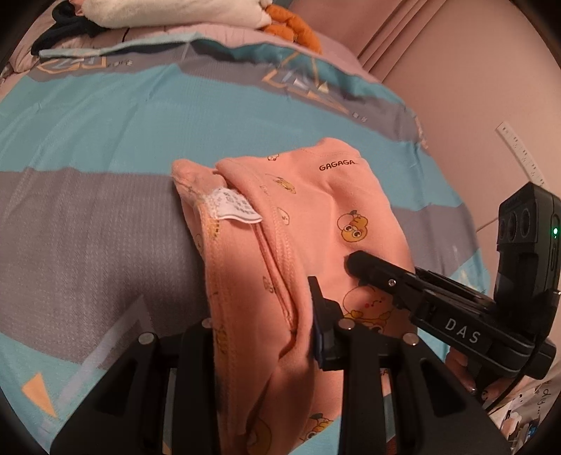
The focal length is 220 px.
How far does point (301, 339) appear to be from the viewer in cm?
8.2

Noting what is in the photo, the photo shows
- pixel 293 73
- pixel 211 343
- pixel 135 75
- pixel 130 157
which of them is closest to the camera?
pixel 211 343

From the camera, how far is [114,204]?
0.140 metres

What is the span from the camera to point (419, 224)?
1.095ft

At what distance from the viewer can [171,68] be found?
253 millimetres

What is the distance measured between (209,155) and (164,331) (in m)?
0.176

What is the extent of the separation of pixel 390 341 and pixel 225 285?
6.9 centimetres

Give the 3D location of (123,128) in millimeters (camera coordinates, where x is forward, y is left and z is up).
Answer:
(176, 180, 115)

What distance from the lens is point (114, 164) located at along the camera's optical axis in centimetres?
15.5

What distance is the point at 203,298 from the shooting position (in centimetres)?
14.0

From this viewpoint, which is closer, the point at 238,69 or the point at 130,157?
the point at 130,157

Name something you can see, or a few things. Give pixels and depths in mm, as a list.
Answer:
- pink garment (316,217): 157 mm

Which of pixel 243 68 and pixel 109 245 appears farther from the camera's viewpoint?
pixel 243 68

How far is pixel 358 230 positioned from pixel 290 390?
121 millimetres

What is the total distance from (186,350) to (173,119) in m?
0.253

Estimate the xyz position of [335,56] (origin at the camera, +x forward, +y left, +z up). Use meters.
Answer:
(0.723, -0.247, 0.788)

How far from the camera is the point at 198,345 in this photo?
6.6 cm

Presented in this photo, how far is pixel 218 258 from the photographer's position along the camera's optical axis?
0.081 meters
